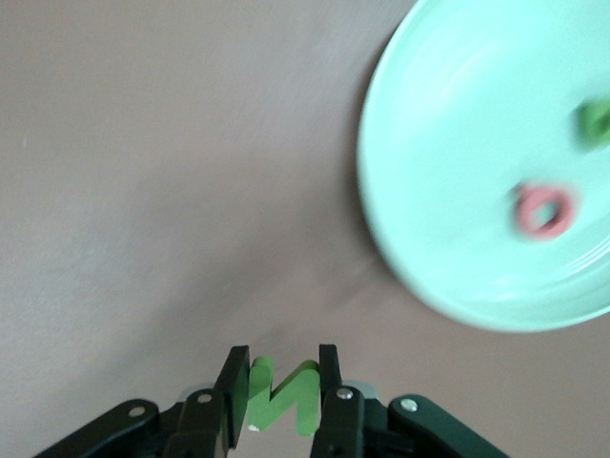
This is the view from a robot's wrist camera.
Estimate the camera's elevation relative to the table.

about 20 cm

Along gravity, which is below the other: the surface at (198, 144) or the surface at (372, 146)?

the surface at (198, 144)

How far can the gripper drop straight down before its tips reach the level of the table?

about 6 cm

